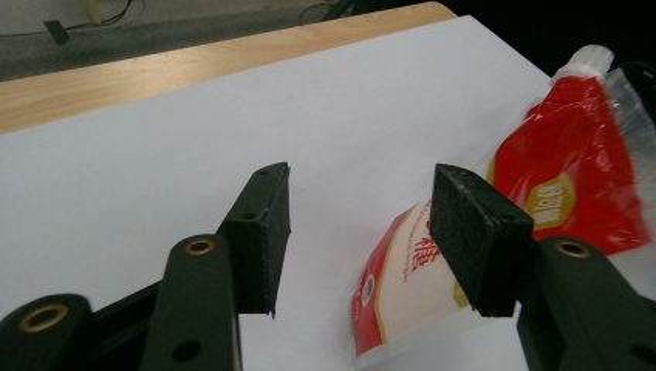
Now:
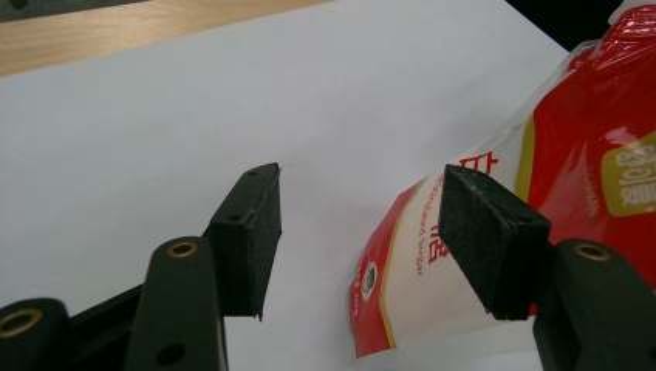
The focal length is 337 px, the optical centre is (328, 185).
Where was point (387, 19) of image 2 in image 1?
[392, 61]
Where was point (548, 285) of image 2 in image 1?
on the gripper
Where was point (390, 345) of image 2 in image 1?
[382, 341]
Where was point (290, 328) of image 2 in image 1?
[299, 331]
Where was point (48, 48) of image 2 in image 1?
[104, 90]
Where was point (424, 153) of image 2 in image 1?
[423, 181]
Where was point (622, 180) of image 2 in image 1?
[536, 206]
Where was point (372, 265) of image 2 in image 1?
[370, 276]
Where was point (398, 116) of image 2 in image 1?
[400, 148]
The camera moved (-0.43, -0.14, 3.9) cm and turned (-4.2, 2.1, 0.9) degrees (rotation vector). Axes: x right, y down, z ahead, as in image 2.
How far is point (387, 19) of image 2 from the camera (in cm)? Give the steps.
Same point in image 1: (392, 61)
Lens distortion: small
Corrected for the turn = (392, 61) rotated by (4.2, -2.1, -0.9) degrees = (379, 32)
Shift in y = 32 − 19 = 13 px
Pixels from centre = 32 − 185 = -153 px
Depth = (focal length × move down − pixels from centre × move ahead) / shift = (337 × (-0.14) − (-153) × 3.9) / 13 = (-47.18 − (-596.7)) / 13 = 549.52 / 13 = 42.3 cm
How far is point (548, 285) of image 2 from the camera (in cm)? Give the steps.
Same point in image 1: it moves with the camera, so can't triangulate
Depth ≈ 6.7 cm
